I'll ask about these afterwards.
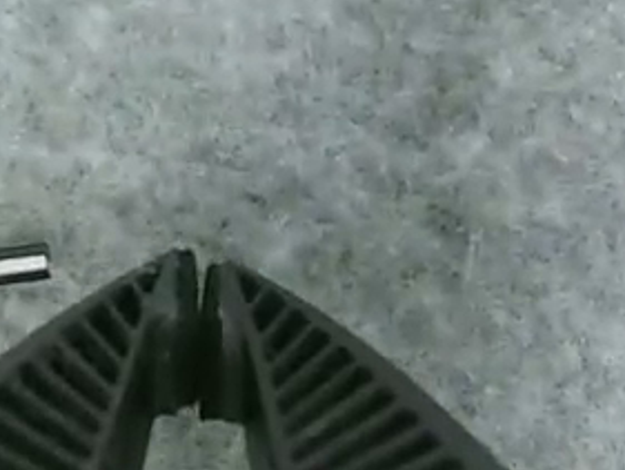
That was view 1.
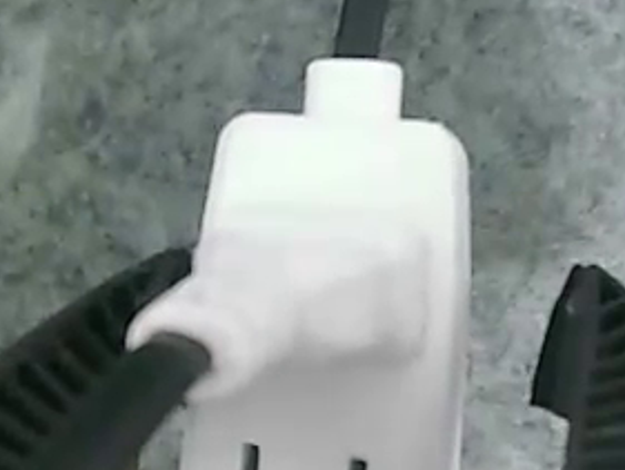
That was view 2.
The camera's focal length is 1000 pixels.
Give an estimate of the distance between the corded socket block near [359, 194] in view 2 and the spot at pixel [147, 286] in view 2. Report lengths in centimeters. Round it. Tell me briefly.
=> It comes to 3 centimetres.
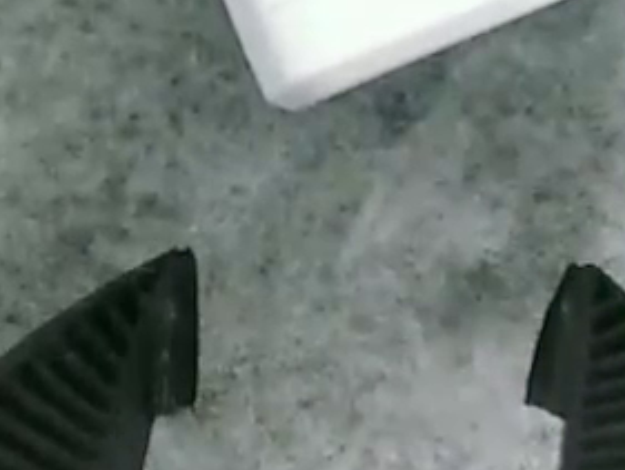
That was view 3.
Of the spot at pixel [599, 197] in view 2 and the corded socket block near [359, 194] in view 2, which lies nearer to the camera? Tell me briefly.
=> Pretty sure it's the corded socket block near [359, 194] in view 2.
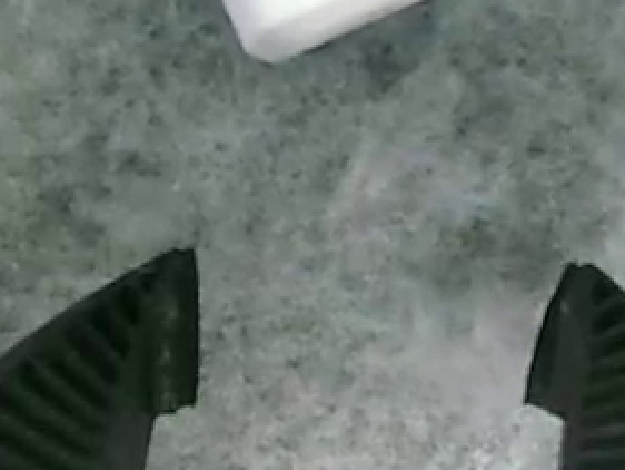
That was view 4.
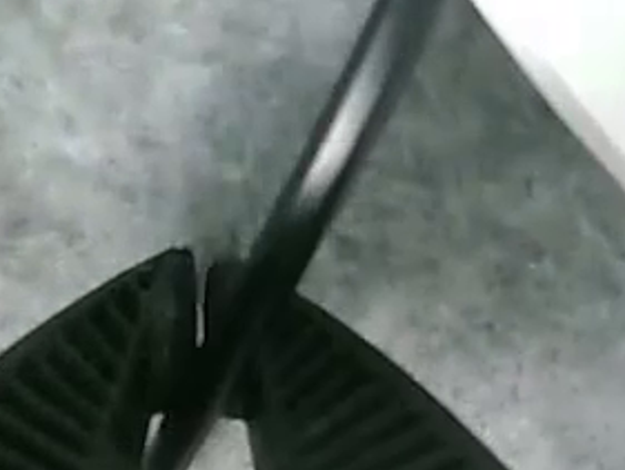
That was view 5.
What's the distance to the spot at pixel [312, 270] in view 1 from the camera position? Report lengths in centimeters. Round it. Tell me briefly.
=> The camera is 17 centimetres from the spot at pixel [312, 270] in view 1.
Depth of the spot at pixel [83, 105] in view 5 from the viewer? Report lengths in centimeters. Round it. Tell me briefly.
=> 11 centimetres, roughly.
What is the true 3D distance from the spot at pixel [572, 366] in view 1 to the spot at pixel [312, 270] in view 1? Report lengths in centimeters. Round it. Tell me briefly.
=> It's about 5 centimetres.
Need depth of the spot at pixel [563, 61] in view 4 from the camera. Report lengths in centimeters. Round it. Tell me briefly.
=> Approximately 12 centimetres.
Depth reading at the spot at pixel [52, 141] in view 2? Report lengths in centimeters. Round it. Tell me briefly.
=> I'd say 13 centimetres.
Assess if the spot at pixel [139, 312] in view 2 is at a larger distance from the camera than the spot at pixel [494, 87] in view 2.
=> no
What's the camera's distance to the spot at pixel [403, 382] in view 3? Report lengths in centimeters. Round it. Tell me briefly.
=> It's about 14 centimetres away.
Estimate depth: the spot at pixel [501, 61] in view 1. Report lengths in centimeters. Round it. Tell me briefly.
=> Estimated at 18 centimetres.
